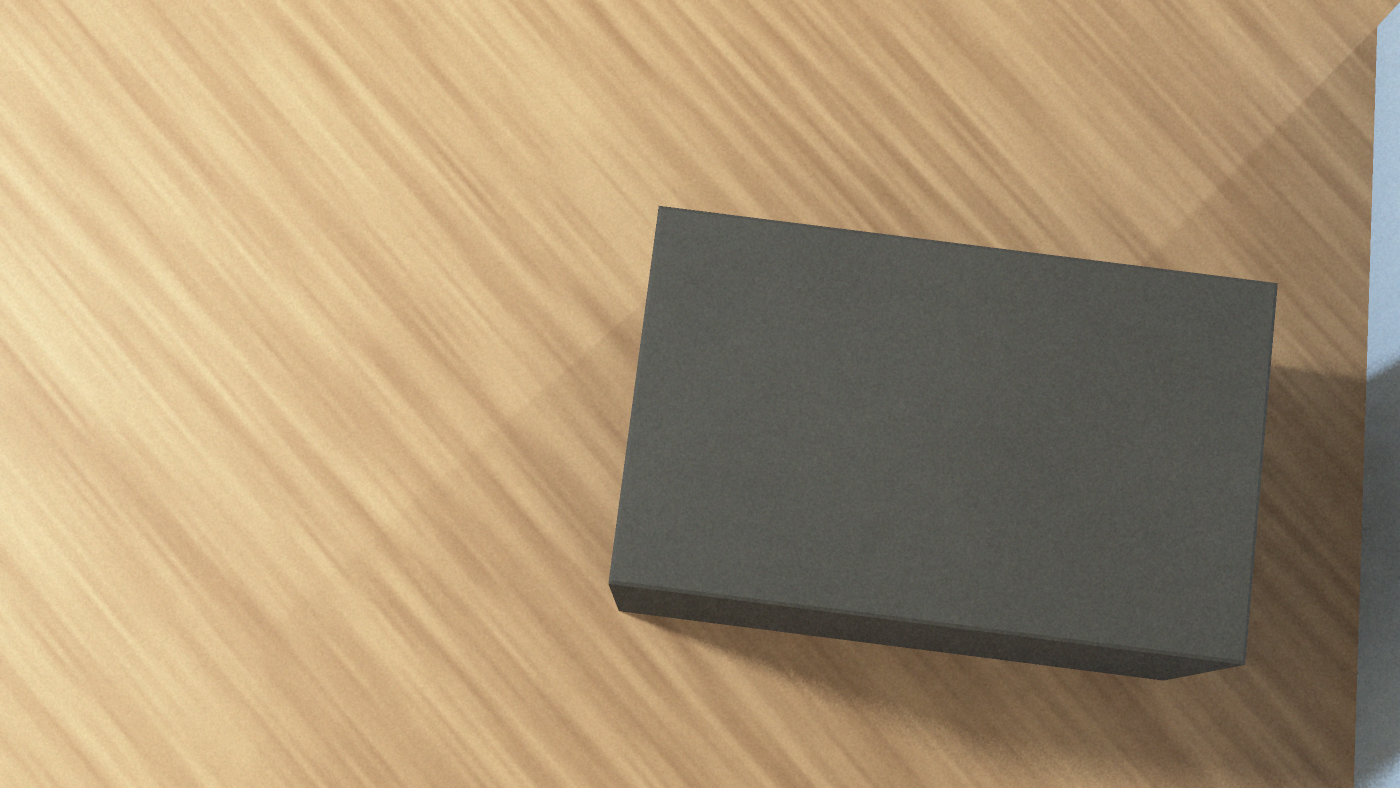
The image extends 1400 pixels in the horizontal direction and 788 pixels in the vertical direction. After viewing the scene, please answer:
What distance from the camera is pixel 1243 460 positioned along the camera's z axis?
48.4 cm

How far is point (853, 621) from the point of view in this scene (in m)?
0.50

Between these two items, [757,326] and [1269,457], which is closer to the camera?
[757,326]

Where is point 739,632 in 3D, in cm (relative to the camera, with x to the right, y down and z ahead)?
(1.0, 6.0, 56.1)

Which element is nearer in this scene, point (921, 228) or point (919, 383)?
point (919, 383)

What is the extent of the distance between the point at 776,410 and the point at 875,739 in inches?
4.41

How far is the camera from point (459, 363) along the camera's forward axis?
572mm

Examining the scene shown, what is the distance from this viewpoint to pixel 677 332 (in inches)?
19.22

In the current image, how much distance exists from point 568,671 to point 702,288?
120mm

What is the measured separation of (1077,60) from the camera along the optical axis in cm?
58.6

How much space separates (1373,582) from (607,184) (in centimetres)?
21.6

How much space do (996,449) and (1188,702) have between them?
0.11 meters

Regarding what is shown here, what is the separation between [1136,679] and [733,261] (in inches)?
6.23

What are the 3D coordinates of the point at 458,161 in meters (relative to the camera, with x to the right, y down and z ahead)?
(-0.062, -0.060, 0.581)

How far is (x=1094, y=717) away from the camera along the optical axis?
1.831ft

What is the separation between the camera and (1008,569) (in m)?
0.48

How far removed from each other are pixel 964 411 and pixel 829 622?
0.06 m

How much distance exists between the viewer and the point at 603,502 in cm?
56.6

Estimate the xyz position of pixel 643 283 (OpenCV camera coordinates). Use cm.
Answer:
(-1.4, -2.8, 57.6)

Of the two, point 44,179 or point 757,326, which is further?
point 44,179

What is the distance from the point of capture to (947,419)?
485 millimetres
